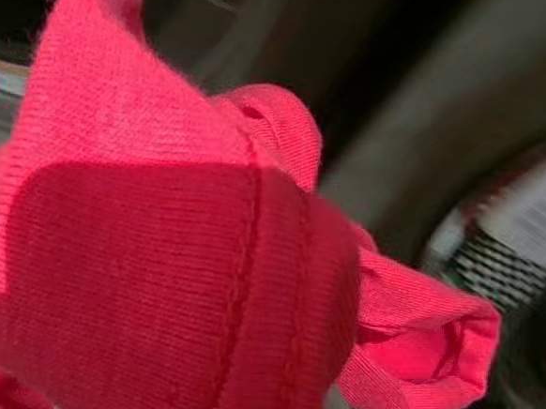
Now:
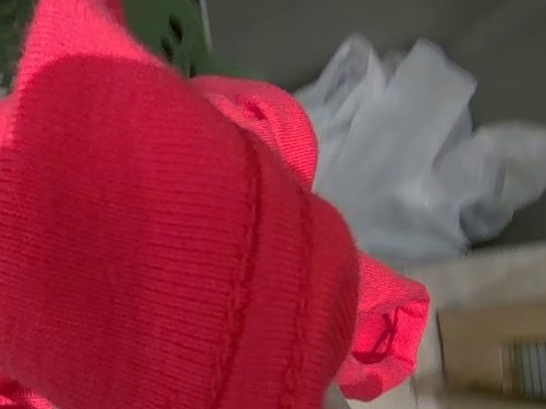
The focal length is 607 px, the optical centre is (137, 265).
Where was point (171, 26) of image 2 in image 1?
hidden
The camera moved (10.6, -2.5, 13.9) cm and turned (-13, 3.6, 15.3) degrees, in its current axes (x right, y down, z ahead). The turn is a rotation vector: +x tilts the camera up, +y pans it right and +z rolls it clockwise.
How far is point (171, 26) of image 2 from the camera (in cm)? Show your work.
In image 1: hidden, so can't triangulate
Depth by eye ≈ 48.6 cm
